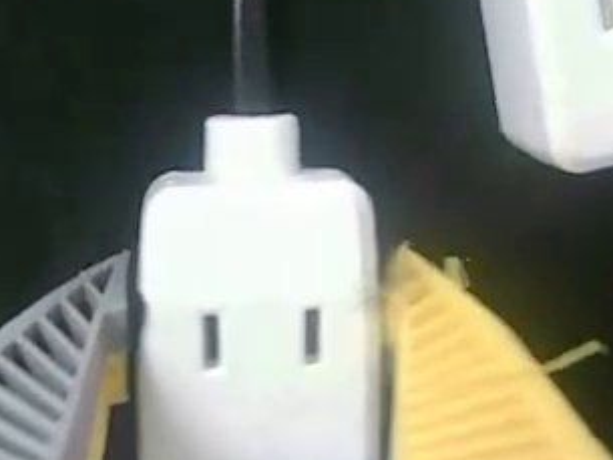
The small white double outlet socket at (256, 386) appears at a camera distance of 10.9 cm.
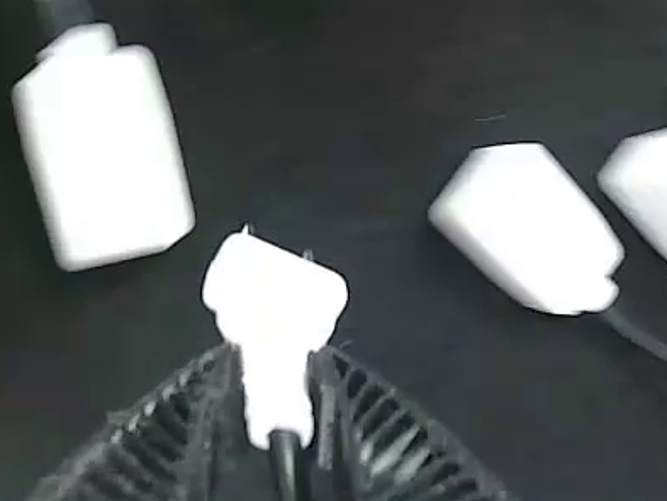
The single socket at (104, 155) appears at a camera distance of 19.1 cm.
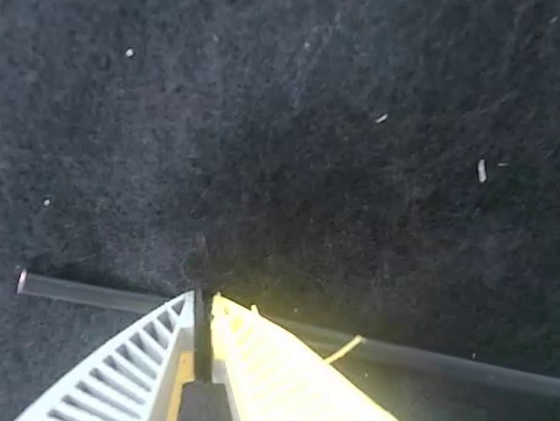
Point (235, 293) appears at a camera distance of 10.9 cm.
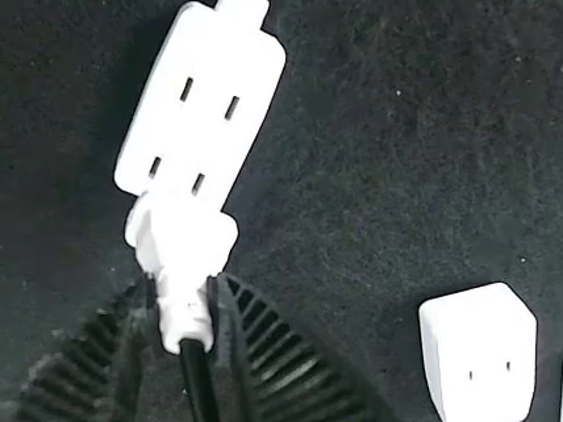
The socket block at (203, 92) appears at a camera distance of 14.4 cm.
